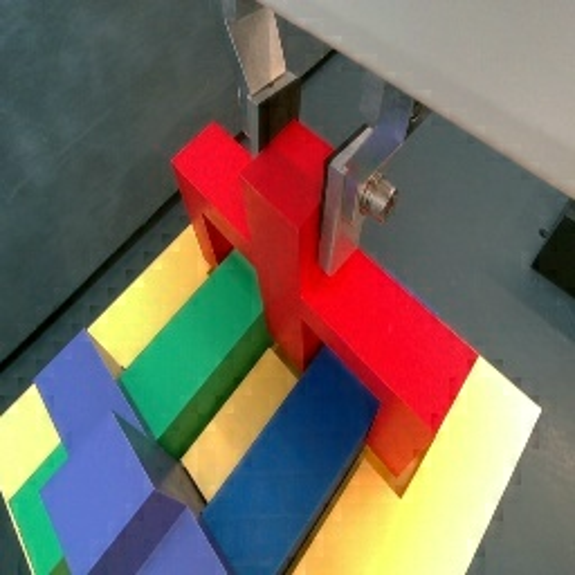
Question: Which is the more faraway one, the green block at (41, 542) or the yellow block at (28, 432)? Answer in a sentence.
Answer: Checking the green block at (41, 542) against the yellow block at (28, 432), the farther from the camera turns out to be the yellow block.

